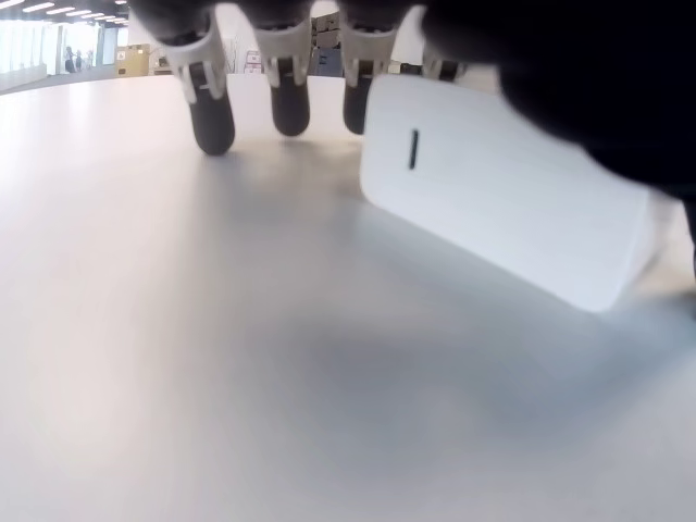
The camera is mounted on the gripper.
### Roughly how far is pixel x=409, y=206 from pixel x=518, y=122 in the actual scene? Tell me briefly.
The distance from pixel x=409, y=206 to pixel x=518, y=122 is 1.1 inches.

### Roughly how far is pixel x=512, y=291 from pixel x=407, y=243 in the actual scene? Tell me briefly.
The distance from pixel x=512, y=291 to pixel x=407, y=243 is 0.8 inches.

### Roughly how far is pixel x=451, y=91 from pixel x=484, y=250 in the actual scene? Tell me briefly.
The distance from pixel x=451, y=91 to pixel x=484, y=250 is 1.1 inches.

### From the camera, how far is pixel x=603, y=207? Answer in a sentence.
In this image, the depth of pixel x=603, y=207 is roughly 2.2 inches.

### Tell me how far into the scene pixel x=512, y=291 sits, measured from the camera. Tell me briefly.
The image puts pixel x=512, y=291 at a depth of 2.7 inches.

